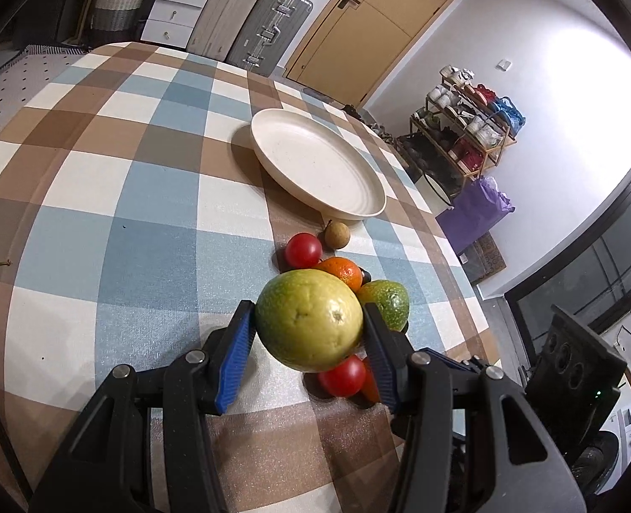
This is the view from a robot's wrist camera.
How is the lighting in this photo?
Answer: The scene is brightly lit, with an especially bright patch on the white wall.
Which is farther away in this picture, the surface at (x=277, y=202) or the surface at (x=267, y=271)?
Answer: Farther: the surface at (x=277, y=202)
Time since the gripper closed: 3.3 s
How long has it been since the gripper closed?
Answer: It has been 3.3 seconds since the gripper closed.
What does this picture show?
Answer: A black gripper with blue pads holds a yellow-green fruit over a checked tablecloth, with other small fruits and an empty white plate nearby and a shoe rack in the background.
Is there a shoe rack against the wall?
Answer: Yes, there is.
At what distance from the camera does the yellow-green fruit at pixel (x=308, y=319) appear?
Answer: The camera is 3.9 inches from the yellow-green fruit at pixel (x=308, y=319).
